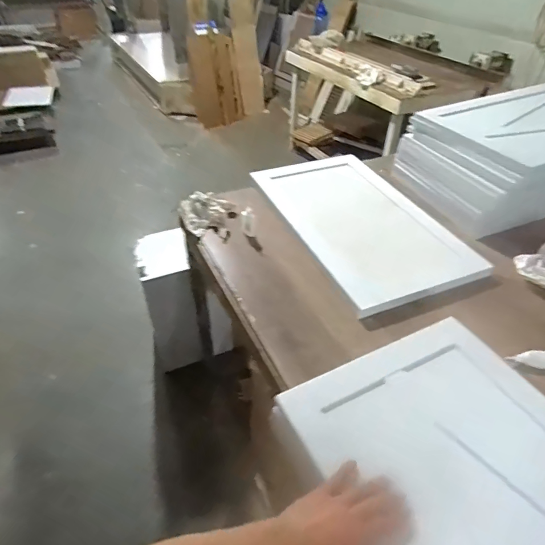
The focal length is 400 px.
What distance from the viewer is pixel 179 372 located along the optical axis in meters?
1.93

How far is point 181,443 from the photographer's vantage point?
1904mm

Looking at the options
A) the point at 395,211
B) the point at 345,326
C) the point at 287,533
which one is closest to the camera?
the point at 287,533

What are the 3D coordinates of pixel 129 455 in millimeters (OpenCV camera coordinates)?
(-657, 843, 1848)

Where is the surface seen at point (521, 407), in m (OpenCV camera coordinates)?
(0.397, 0.215, 0.640)

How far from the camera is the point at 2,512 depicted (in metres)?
1.51

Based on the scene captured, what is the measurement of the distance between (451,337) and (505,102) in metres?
1.02

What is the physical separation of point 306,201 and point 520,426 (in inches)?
30.78

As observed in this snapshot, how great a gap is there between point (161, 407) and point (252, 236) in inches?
46.92

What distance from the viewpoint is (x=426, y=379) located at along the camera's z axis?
26.64 inches

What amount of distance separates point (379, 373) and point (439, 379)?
0.10 meters

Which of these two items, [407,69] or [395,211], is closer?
[395,211]

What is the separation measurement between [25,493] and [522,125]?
2192mm

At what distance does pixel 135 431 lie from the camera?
1.89 meters

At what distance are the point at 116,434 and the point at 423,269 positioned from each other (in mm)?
1573

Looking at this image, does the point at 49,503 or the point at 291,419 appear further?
the point at 49,503

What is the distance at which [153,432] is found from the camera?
191.0 cm

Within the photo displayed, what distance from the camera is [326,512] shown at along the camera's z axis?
1.550ft

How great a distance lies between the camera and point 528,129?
1168 mm

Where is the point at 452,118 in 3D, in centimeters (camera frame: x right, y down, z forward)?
(56.6, -48.2, 126.6)

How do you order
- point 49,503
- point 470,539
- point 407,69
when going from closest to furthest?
point 470,539 → point 49,503 → point 407,69

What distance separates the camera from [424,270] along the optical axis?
3.304 ft

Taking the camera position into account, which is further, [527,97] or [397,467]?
[527,97]
